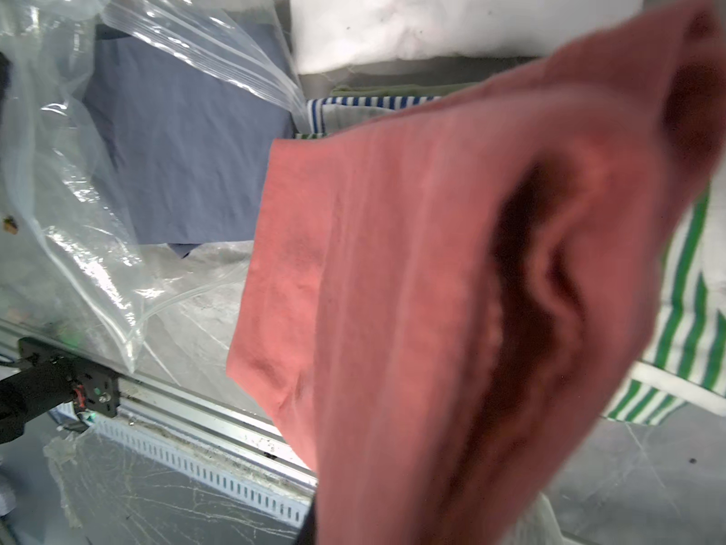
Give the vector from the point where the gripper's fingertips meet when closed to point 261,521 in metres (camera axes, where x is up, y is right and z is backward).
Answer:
(-0.244, -0.126, -0.289)

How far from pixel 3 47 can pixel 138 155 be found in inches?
3.91

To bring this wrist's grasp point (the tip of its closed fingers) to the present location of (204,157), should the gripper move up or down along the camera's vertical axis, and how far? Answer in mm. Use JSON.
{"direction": "up", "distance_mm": 143}

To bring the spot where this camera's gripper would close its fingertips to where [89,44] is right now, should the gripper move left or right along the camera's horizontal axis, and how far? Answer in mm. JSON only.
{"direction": "left", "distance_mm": 205}

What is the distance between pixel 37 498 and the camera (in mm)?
542

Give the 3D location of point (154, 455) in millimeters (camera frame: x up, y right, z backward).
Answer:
(-239, -294, -420)

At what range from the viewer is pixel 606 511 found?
0.279 m

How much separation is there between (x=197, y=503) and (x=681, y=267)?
0.553 metres

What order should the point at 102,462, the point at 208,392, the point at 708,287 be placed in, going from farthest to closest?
1. the point at 102,462
2. the point at 208,392
3. the point at 708,287

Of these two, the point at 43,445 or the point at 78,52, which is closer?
the point at 78,52

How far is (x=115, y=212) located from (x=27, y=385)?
318 mm

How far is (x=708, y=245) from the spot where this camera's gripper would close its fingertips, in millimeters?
201

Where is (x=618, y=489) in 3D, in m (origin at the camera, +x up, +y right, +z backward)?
(-0.172, 0.216, -0.272)

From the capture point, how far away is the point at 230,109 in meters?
0.239

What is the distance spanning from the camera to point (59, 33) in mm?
215

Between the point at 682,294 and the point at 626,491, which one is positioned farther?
the point at 626,491

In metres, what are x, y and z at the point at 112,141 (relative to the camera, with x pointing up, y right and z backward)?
(0.112, -0.229, -0.267)

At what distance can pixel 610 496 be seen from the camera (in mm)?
275

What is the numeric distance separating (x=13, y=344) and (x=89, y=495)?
0.870ft

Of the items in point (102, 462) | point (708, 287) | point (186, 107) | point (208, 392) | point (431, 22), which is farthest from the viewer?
point (102, 462)

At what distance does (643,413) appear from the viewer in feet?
0.649

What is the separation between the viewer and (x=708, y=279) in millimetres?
166

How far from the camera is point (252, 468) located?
1.213ft

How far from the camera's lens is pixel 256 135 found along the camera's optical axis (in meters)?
0.240

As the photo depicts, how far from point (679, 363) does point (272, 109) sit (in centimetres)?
29.7

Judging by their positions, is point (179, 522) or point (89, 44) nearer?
point (89, 44)

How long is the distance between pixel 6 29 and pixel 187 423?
39.6cm
